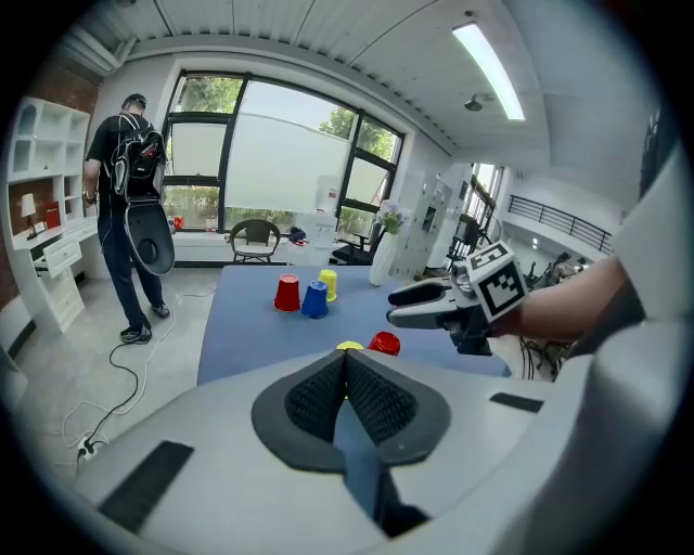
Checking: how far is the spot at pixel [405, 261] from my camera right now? About 278.4 cm.
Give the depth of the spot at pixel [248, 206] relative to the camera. About 197.1 cm.
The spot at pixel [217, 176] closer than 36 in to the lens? No.
